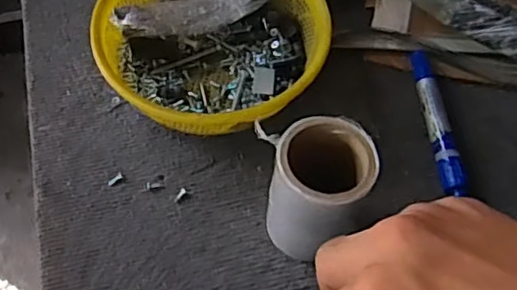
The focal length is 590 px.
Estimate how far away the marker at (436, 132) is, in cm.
48.4
